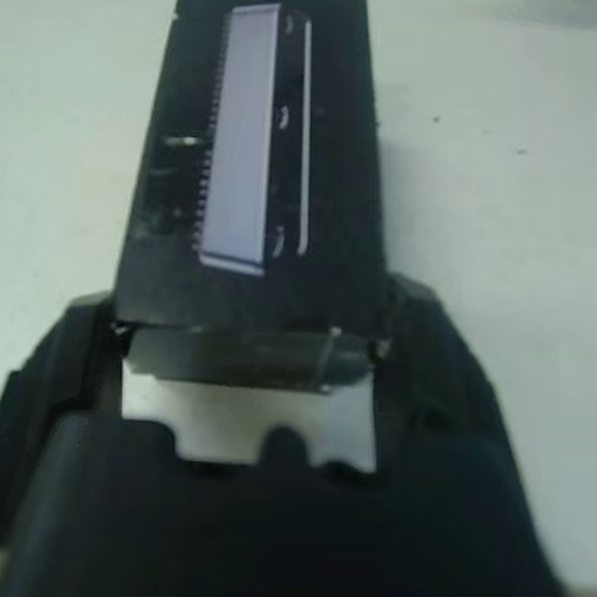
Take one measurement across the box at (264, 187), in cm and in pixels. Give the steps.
Physical size ~ 5.2 cm
Edge pixels: (136, 187), (379, 187)
Apparent size = 379 - 136 = 243 px
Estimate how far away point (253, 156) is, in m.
0.11
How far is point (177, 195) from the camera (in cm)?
10.6
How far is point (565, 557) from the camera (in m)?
0.11
